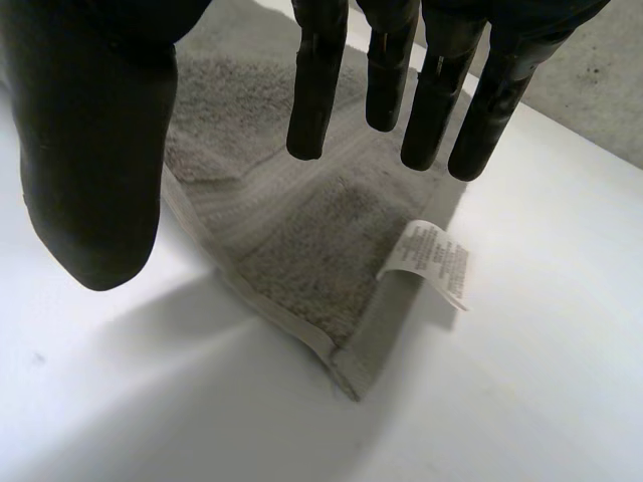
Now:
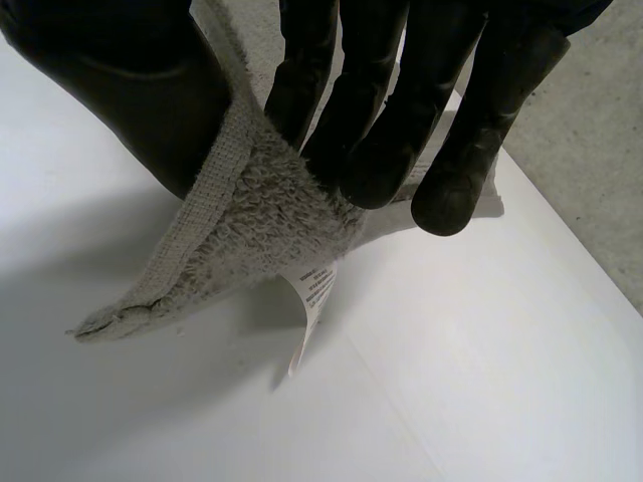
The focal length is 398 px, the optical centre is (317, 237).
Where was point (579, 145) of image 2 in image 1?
out of view
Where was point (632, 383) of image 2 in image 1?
out of view
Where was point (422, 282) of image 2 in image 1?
[551, 305]
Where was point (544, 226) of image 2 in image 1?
out of view
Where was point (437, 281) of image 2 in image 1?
[567, 299]
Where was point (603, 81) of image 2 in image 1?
out of view
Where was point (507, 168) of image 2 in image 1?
[593, 154]
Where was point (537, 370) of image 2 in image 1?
out of view
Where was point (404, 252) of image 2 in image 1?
[519, 277]
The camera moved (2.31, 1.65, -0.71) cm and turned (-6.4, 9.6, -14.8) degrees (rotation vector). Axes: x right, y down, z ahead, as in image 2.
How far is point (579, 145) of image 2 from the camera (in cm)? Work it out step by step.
Same point in image 1: out of view, so can't triangulate
Estimated depth ≈ 56.0 cm
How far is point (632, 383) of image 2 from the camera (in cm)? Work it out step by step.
Same point in image 1: out of view, so can't triangulate
Estimated depth ≈ 45.5 cm
